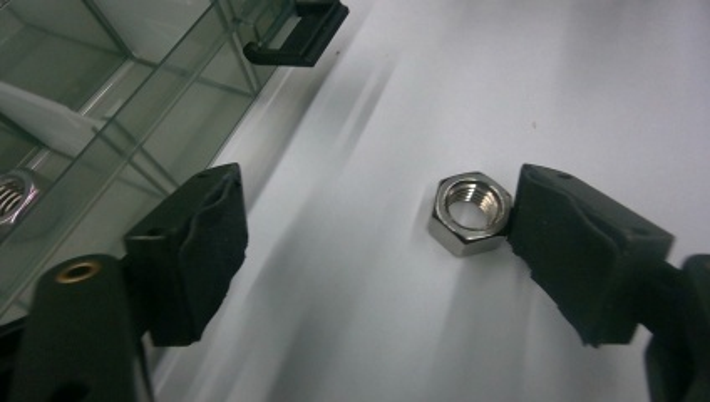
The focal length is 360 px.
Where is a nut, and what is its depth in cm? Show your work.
Pixel: (471, 188)
Opposite edges: (462, 254), (479, 172)
Span in the image = sqrt((479 - 462)^2 + (254 - 172)^2) = 84 px
Physical span: about 2.3 cm
Depth = focal length * physical span / span in the image = 360 * 2.3 / 84 = 9.9 cm
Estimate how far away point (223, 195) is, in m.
0.082
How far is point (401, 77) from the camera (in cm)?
14.0
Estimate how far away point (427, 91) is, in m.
0.136
